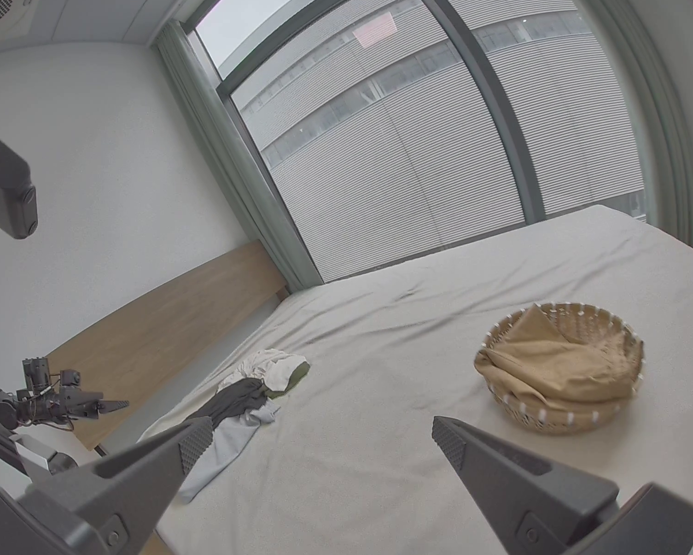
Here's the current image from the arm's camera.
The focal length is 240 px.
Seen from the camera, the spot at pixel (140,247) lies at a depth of 38 inches.
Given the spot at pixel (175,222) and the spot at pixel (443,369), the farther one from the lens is the spot at pixel (175,222).
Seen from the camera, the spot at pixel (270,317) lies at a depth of 55 inches.
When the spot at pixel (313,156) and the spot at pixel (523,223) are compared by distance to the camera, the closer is the spot at pixel (523,223).
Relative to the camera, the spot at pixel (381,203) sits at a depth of 55 inches.
